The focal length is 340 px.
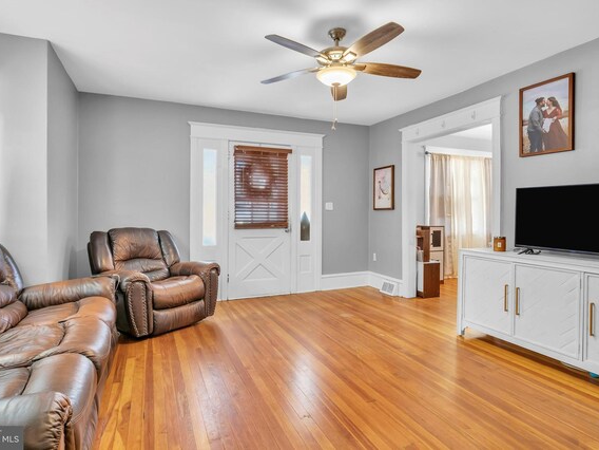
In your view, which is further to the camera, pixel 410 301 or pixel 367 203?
pixel 367 203

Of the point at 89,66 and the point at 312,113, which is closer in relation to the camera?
the point at 89,66

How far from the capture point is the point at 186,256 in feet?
15.1

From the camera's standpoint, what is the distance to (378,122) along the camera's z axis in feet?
18.3

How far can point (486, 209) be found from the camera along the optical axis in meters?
7.00

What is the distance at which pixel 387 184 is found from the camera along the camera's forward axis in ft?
17.7

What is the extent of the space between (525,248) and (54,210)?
4.35m

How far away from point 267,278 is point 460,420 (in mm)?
3414

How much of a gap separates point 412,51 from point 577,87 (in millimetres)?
1421

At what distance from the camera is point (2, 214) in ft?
8.94

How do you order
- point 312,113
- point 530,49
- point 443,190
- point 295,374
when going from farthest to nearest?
point 443,190, point 312,113, point 530,49, point 295,374

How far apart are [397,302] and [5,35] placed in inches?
197

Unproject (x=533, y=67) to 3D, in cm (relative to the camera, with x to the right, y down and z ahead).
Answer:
(223, -151, 337)

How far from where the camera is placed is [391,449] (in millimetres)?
1767

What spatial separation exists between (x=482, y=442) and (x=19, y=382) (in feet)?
7.37

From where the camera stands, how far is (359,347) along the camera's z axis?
314 cm

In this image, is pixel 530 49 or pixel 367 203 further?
pixel 367 203

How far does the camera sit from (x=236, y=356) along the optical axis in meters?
2.89

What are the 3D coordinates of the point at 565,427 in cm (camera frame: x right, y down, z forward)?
(150, 114, 200)

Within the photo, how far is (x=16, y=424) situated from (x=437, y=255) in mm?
6257

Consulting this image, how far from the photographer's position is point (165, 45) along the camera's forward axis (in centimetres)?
297

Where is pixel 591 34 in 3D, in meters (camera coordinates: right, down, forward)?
(2.33, -1.52, 2.84)

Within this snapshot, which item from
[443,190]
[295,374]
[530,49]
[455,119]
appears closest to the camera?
[295,374]
